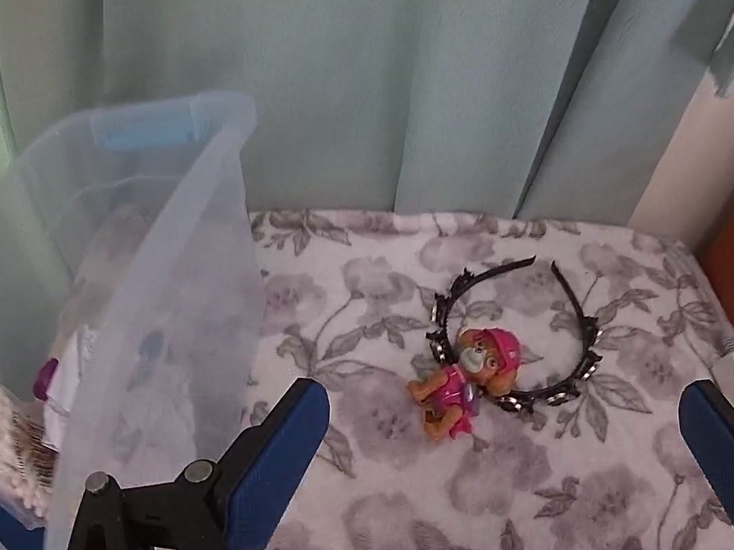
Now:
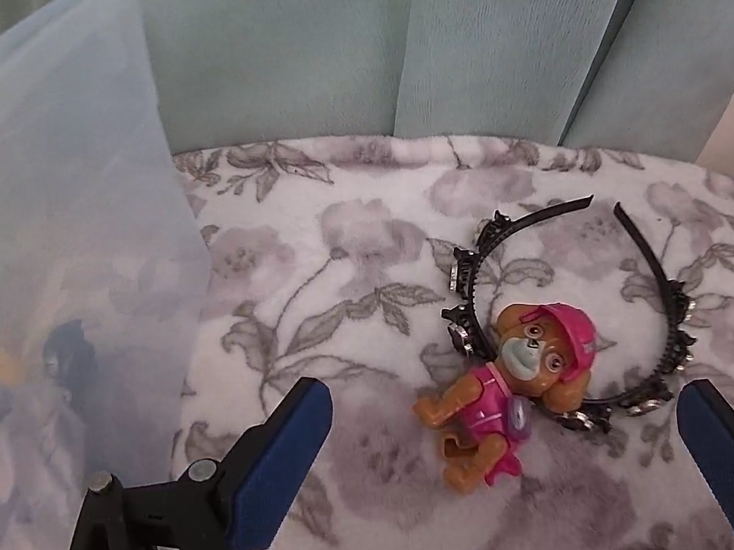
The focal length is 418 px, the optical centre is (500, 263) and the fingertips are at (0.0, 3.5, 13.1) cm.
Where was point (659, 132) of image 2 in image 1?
[591, 205]
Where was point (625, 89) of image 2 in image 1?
[560, 177]
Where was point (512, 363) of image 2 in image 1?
[467, 363]
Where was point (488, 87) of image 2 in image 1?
[461, 177]
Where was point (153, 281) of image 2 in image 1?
[221, 308]
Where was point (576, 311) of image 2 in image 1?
[507, 333]
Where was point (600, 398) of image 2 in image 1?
[528, 391]
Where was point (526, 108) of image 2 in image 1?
[489, 192]
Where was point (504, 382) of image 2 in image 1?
[462, 375]
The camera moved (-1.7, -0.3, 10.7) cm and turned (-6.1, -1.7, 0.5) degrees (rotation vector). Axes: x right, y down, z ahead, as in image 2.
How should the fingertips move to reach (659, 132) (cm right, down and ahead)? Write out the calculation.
In image 1: (591, 205)
Lens distortion: too large to triangulate
Depth ≈ 28.3 cm
Right of the camera ≈ 11.8 cm
Down from the camera ≈ -9.7 cm
Offset = (right, down, depth) − fingertips = (11.8, -9.7, 28.3) − (0.0, 3.5, 13.1) = (11.8, -13.2, 15.2) cm
If I closed now, would that point be between the fingertips? no
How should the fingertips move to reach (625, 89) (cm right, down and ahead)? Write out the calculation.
In image 1: (560, 177)
Lens distortion: too large to triangulate
Depth ≈ 23.9 cm
Right of the camera ≈ 7.9 cm
Down from the camera ≈ -10.9 cm
Offset = (right, down, depth) − fingertips = (7.9, -10.9, 23.9) − (0.0, 3.5, 13.1) = (7.9, -14.4, 10.8) cm
If I closed now, would that point be between the fingertips? no
